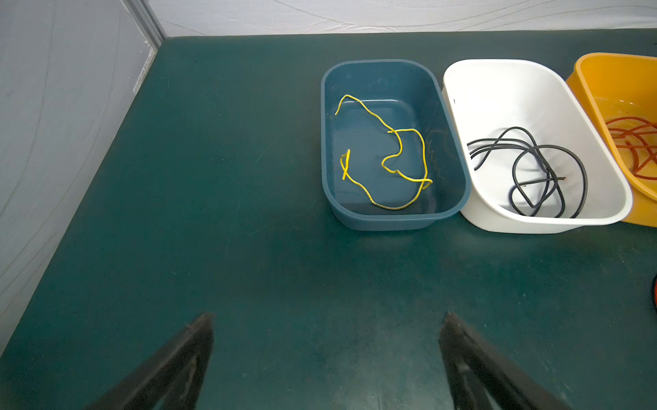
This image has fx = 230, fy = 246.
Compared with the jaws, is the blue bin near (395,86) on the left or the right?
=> I'm going with right.
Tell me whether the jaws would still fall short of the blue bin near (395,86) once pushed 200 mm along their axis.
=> Yes.
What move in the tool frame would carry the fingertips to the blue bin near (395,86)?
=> Go 121 mm to the right, 72 mm up and 346 mm forward.
